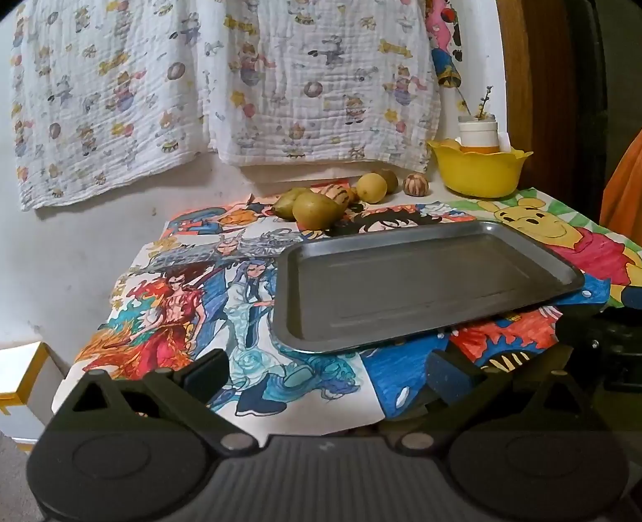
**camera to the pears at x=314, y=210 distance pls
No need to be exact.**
441 millimetres.

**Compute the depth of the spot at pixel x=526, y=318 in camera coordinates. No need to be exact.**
222 millimetres.

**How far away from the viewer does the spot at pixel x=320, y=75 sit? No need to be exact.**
516 millimetres.

